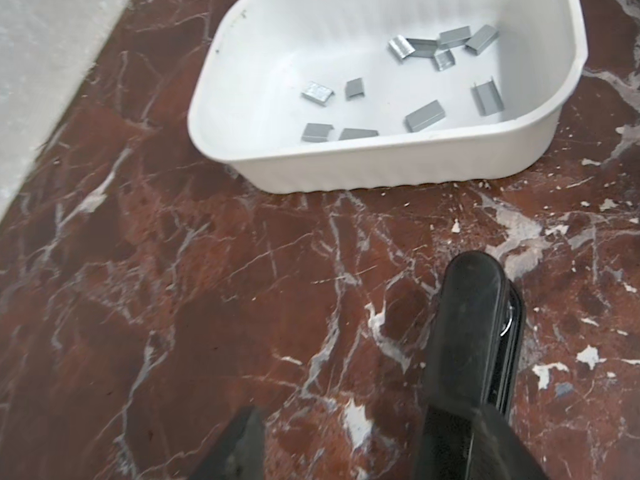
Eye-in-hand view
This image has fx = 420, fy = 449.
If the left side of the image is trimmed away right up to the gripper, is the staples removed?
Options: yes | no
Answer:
no
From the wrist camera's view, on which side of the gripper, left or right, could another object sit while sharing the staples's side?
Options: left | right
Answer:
right
